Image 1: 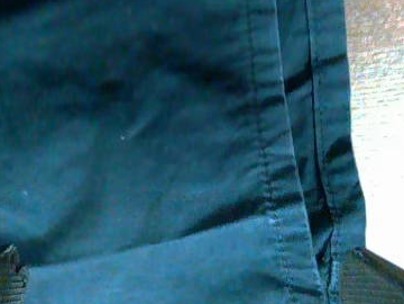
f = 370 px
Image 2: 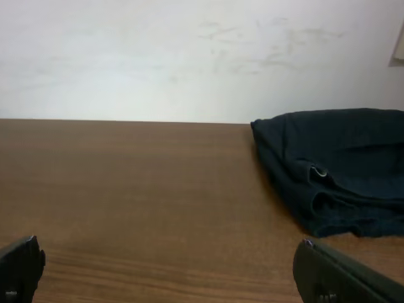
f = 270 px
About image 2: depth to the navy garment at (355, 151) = 40 centimetres
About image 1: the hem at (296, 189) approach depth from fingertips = 7 centimetres
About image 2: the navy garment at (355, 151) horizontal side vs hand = right
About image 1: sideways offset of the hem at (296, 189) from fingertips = 5 centimetres to the right
